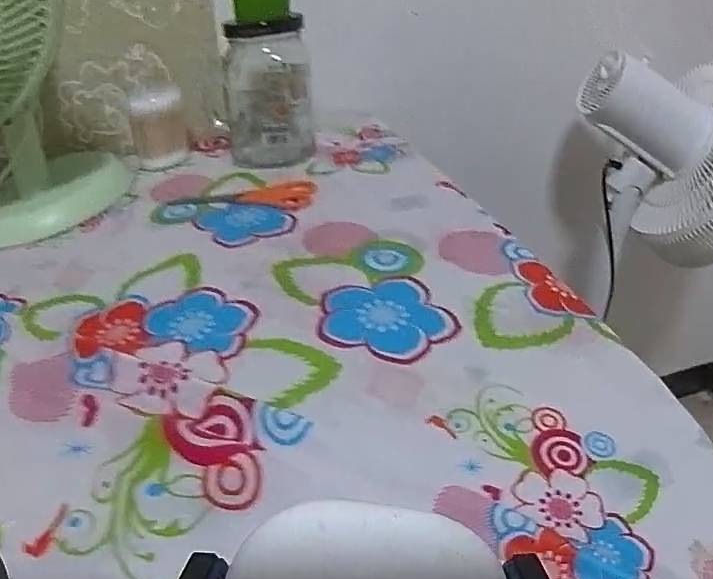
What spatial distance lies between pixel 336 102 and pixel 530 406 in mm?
506

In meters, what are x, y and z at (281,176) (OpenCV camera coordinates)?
(-0.067, -0.103, 0.548)

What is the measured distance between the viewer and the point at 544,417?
28.4cm

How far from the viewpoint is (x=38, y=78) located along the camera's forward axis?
41.0 centimetres

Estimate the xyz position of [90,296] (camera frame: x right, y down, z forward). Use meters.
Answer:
(-0.182, -0.001, 0.398)

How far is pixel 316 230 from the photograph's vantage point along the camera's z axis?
45.1cm

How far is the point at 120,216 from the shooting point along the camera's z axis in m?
0.500

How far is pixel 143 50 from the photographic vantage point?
599 mm

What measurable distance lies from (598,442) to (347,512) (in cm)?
20.0

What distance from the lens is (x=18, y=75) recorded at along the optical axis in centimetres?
39.4

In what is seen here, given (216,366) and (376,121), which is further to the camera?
(376,121)

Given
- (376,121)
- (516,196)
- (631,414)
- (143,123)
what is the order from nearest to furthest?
(631,414)
(143,123)
(376,121)
(516,196)

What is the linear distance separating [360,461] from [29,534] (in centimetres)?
15.6

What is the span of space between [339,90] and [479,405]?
0.502 m

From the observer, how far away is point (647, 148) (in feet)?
2.148

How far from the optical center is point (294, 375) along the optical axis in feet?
1.039

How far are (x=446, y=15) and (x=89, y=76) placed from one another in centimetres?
40.3

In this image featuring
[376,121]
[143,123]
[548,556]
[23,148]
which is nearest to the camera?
[548,556]

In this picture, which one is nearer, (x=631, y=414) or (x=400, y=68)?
(x=631, y=414)

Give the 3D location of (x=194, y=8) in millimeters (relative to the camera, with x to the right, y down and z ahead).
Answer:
(-168, -305, 593)

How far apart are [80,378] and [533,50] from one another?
2.176ft

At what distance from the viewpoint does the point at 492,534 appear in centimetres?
22.4

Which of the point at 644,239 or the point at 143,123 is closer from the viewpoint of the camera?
the point at 143,123
